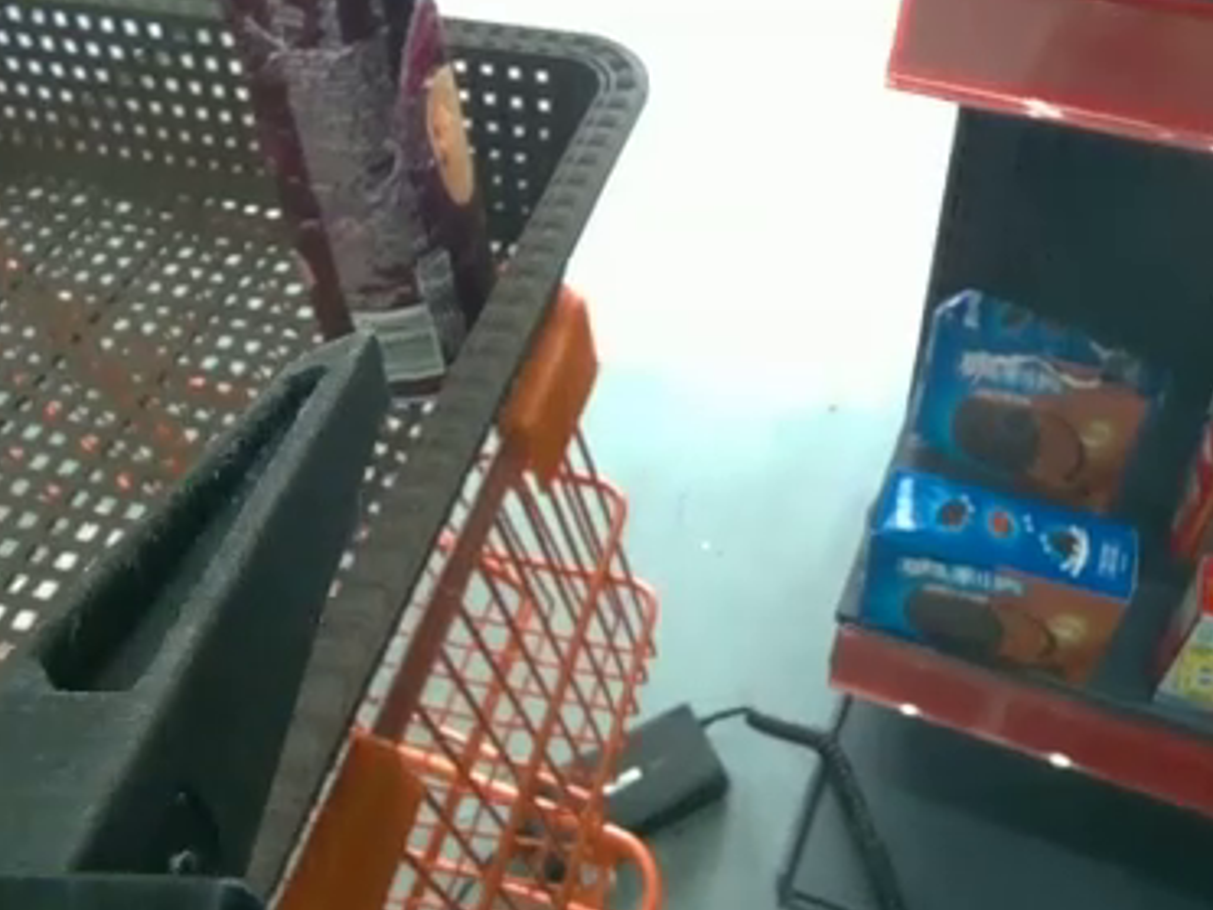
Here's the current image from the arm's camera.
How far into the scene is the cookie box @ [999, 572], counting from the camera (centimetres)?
~53.7 cm
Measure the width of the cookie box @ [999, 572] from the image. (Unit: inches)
~5.1 in
